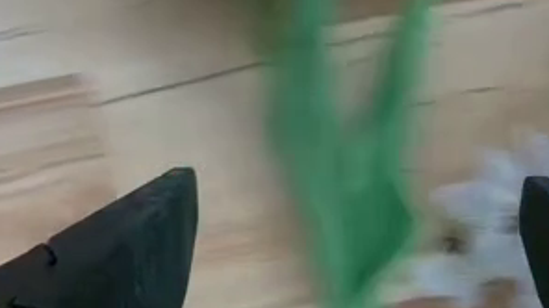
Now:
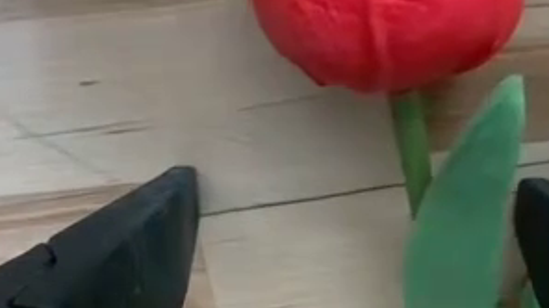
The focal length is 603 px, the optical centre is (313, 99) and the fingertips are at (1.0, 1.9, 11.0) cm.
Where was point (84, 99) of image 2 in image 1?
out of view
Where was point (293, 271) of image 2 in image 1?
[178, 147]
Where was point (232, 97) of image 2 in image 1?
out of view
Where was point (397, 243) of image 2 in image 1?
[260, 115]
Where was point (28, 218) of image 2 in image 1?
out of view
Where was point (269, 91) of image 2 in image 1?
out of view
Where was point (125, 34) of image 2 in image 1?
out of view
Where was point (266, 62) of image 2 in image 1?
out of view
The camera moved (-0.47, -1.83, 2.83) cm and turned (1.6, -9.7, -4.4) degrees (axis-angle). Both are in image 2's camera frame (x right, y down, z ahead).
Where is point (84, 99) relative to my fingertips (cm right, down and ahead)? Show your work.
In image 1: out of view, so can't triangulate
Depth by eye ≈ 9.8 cm
Right of the camera = (x − centre x) × depth ÷ focal length = (84 − 313) × 9.8 ÷ 603 = -3.7 cm
Down from the camera = (y − centre y) × depth ÷ focal length = (99 − 99) × 9.8 ÷ 603 = 0.0 cm
From the fingertips = (right, down, depth) − fingertips = (-3.7, 0.0, 9.8) − (1.0, 1.9, 11.0) = (-4.7, -1.9, -1.2) cm
Between the fingers? no
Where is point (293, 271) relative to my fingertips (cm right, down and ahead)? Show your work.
In image 1: (178, 147)
Lens distortion: small
Corrected for the turn = (178, 147) rotated by (-1.6, 9.7, 4.4) degrees = (278, 156)
Shift in y = 156 − 271 = -115 px
Pixels from centre = 156 − 99 = 57 px
Depth = (focal length × move down − pixels from centre × move ahead) ÷ shift = (603 × (-1.83) − 57 × 2.83) ÷ (-115) = (-1103.49 − 161.31) ÷ (-115) = -1264.8 ÷ (-115) = 11.0 cm
Right of the camera = (x − centre x) × depth ÷ focal length = (293 − 313) × 11.0 ÷ 603 = -0.4 cm
Down from the camera = (y − centre y) × depth ÷ focal length = (271 − 99) × 11.0 ÷ 603 = 3.1 cm
From the fingertips = (right, down, depth) − fingertips = (-0.4, 3.1, 11.0) − (1.0, 1.9, 11.0) = (-1.4, 1.2, 0.0) cm
Between the fingers? maybe
